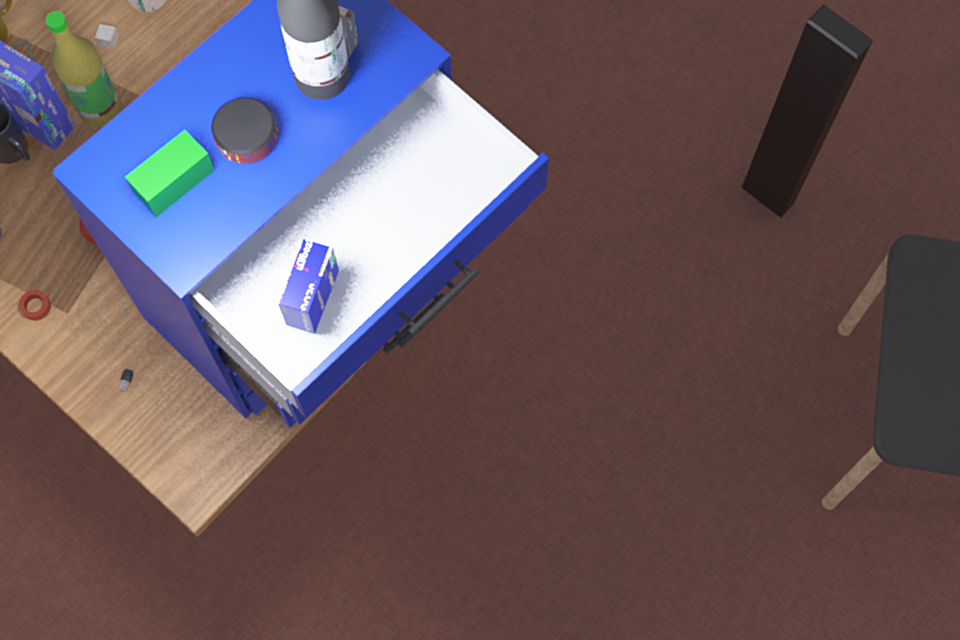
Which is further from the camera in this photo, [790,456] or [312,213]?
[790,456]

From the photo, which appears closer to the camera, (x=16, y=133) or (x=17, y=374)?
(x=16, y=133)

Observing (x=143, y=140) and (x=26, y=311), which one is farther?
(x=26, y=311)

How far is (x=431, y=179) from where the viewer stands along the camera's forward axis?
2.09m

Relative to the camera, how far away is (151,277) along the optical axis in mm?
1996

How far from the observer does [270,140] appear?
1.96 m

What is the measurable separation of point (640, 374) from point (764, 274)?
1.169 ft

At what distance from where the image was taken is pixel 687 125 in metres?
3.33

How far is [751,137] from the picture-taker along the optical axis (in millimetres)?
3316

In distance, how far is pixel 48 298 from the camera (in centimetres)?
251.1

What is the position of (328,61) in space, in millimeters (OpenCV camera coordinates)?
(-196, -335, 1925)

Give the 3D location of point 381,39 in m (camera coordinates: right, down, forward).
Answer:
(-0.136, -0.386, 2.046)

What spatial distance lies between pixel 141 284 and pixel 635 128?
1488 mm

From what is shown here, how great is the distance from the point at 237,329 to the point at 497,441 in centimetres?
114.7

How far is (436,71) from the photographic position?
2.06 metres

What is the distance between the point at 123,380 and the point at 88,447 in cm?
67.4

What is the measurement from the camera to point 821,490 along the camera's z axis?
3.04 m
